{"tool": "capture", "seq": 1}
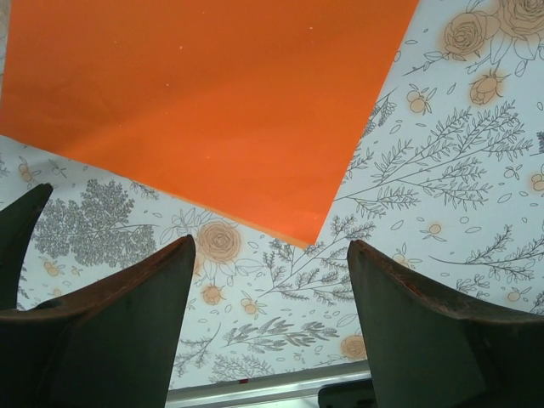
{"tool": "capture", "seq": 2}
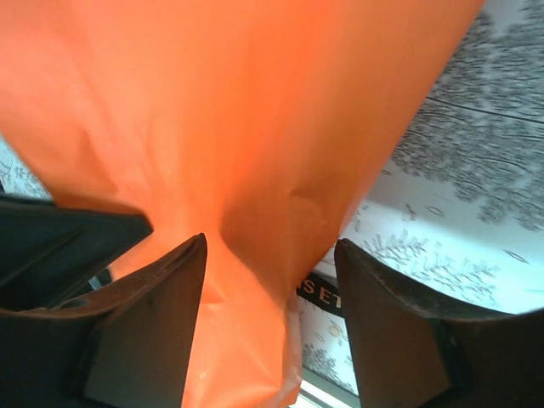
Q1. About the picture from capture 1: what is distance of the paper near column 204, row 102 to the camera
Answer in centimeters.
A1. 26

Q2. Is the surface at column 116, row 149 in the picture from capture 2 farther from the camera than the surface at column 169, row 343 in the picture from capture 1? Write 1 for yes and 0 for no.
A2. 1

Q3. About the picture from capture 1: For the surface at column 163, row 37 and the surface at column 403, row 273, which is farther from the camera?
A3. surface at column 163, row 37

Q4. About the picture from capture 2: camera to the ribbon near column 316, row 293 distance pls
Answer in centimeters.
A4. 21

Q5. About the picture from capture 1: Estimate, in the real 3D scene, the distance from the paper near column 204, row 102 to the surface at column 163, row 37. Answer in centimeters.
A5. 6

